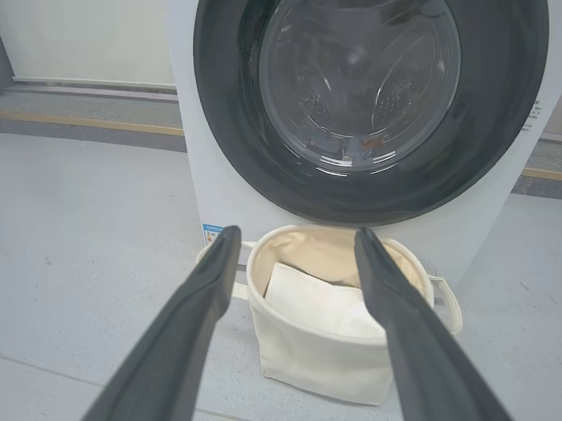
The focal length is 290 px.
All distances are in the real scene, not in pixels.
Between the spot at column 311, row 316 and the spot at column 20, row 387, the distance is 55 cm.
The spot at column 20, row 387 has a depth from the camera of 55 cm.
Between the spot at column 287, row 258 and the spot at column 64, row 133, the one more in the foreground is the spot at column 287, row 258.
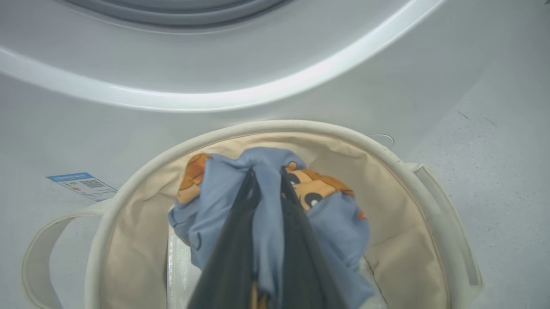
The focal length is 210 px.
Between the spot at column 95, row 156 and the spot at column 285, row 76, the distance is 27 cm.
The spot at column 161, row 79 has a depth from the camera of 21 cm.
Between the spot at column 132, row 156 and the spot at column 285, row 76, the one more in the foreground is the spot at column 285, row 76.
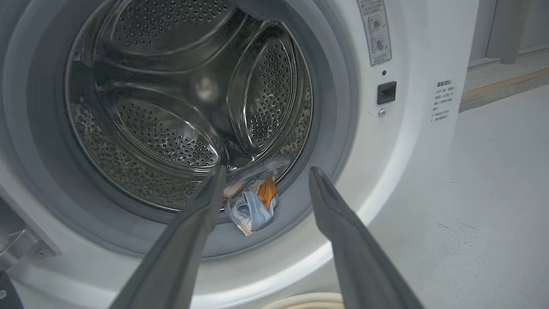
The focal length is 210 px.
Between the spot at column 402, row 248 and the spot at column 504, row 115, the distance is 122 cm.
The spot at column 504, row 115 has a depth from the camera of 103 cm.
